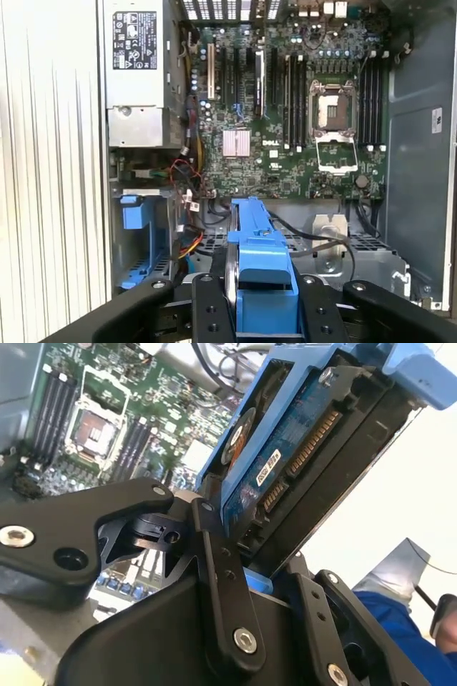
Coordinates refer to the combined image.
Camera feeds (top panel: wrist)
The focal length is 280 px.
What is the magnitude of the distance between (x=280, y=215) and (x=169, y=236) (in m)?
0.211

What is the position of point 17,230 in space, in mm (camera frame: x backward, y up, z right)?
(-513, -101, -387)

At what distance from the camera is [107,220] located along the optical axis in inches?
13.16

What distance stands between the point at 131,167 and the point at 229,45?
0.254 m

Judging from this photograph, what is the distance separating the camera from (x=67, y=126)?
493mm

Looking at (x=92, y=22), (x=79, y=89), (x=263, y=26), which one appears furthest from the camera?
(x=79, y=89)

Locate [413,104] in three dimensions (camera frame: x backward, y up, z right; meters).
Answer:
(-0.401, 0.101, 0.266)

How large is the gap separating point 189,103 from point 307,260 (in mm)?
277

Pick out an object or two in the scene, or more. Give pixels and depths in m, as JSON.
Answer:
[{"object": "motherboard", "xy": [287, 108], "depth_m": 0.462}]

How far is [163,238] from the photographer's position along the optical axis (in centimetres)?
41.0

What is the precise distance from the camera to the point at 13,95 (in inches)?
19.50

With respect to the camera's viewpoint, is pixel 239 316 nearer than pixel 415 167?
Yes

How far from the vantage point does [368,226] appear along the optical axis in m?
0.491

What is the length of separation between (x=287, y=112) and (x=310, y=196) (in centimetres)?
14.5

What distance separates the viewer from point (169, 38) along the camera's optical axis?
0.345 m

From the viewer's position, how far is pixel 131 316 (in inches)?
3.55

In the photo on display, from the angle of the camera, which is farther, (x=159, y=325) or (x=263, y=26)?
(x=263, y=26)

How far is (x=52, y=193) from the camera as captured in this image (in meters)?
0.503
